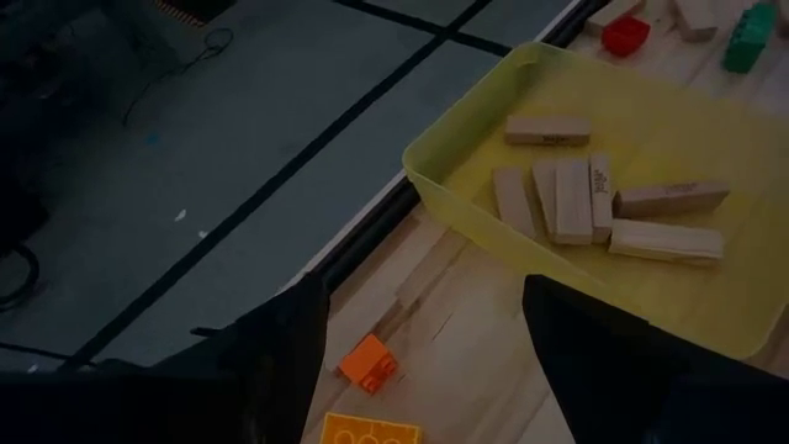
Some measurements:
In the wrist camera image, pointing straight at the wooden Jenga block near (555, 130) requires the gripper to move up.
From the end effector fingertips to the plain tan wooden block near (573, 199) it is 24.3 centimeters.
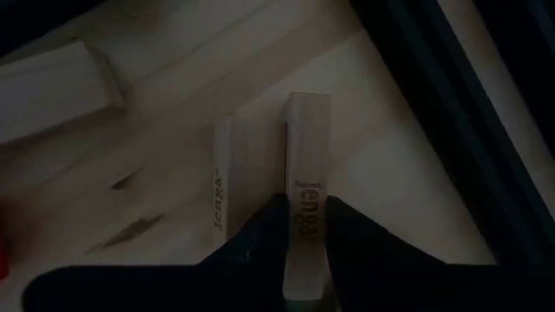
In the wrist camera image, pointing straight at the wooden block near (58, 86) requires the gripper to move up.
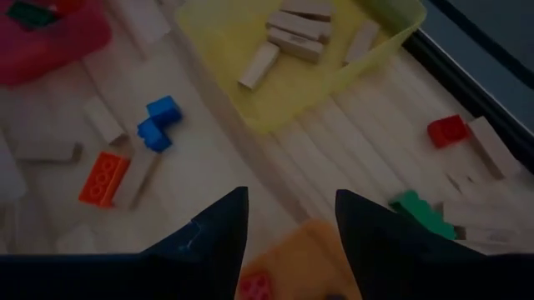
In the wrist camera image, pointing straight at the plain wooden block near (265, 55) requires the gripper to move up.
